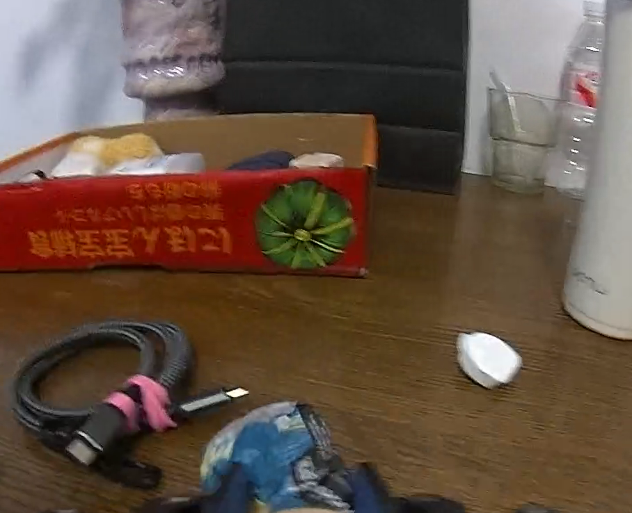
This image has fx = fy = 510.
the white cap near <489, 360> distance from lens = 22 cm
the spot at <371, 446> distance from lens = 19 cm
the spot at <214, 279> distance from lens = 32 cm
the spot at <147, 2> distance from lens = 51 cm
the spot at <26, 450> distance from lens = 18 cm
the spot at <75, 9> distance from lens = 68 cm
